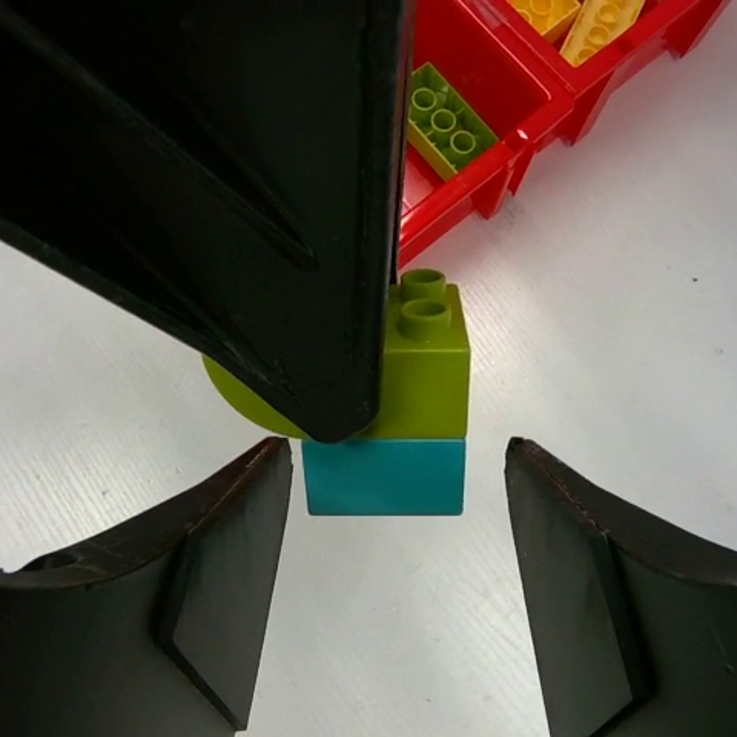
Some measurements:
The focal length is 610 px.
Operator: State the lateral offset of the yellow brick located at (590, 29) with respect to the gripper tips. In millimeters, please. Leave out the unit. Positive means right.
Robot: 108
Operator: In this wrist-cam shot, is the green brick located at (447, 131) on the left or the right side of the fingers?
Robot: right
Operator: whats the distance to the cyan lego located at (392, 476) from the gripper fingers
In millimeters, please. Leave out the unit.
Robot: 31
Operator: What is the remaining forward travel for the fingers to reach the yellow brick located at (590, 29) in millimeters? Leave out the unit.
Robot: 284
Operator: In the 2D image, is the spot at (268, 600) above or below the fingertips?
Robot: below
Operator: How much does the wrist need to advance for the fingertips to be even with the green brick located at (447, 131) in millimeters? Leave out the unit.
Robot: 220
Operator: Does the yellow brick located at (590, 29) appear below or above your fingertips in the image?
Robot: above
